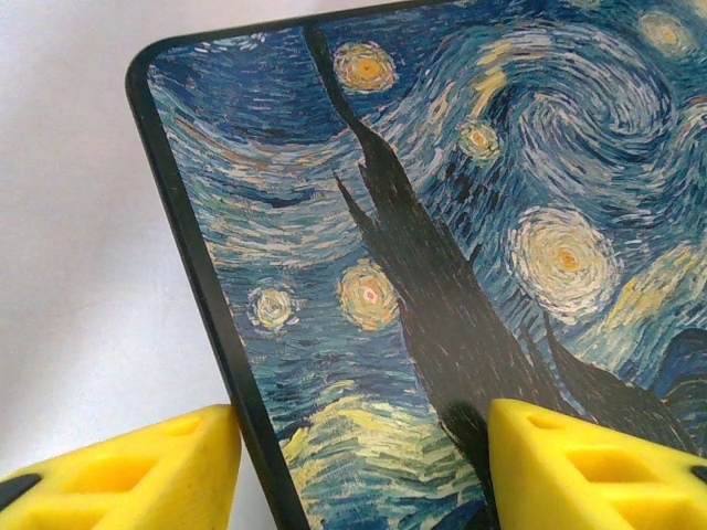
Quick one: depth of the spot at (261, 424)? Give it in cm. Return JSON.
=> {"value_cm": 8}
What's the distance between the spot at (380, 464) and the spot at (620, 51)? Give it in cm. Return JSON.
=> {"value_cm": 14}
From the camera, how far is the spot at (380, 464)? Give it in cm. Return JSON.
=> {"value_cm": 8}
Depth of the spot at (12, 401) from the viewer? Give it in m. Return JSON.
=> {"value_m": 0.15}
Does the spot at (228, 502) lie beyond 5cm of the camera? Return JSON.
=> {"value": true}
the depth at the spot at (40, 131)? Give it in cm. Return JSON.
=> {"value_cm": 18}
